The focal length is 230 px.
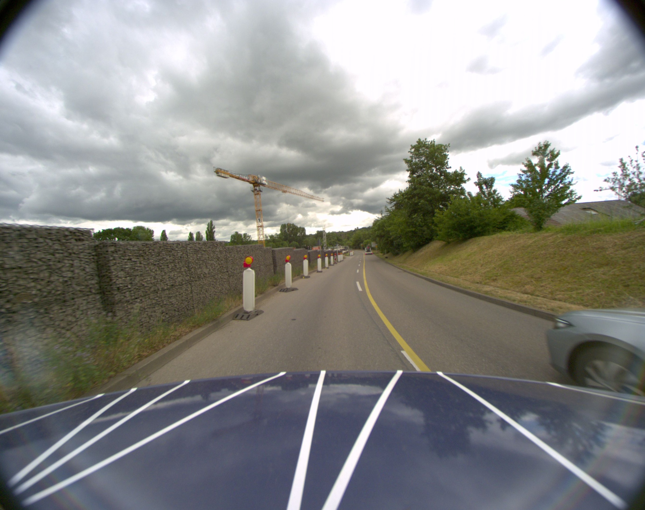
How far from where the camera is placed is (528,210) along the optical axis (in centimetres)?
1230

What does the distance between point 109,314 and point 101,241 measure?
10129cm

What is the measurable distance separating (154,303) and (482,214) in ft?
66.4

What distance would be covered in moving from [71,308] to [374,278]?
13.3 meters

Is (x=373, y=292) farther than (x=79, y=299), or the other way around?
(x=373, y=292)

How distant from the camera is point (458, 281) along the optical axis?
1153 centimetres

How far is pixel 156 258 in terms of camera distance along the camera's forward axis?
467 cm

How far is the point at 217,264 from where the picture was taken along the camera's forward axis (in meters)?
7.08

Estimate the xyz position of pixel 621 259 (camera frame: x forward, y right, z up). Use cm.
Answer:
(647, 850, -7)

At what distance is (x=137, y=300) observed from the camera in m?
4.14

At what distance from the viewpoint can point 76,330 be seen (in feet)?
10.9

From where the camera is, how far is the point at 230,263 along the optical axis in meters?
7.91

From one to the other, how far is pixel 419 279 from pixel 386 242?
3204 centimetres

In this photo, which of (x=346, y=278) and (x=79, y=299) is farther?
(x=346, y=278)

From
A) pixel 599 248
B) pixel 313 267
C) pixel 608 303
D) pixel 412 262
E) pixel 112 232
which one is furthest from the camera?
pixel 112 232

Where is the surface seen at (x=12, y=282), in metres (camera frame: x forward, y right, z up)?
(2.69, -3.69, -0.29)

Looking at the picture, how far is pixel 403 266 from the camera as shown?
22693mm

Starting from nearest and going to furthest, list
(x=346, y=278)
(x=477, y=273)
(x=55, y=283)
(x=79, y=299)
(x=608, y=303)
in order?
(x=55, y=283) < (x=79, y=299) < (x=608, y=303) < (x=477, y=273) < (x=346, y=278)

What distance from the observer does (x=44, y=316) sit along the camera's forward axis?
9.66 ft

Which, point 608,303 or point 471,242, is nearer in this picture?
point 608,303

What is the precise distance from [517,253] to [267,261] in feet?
41.0

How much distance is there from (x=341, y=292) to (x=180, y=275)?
6.24 metres

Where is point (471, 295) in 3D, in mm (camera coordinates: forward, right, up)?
(7910, 5167, -1329)
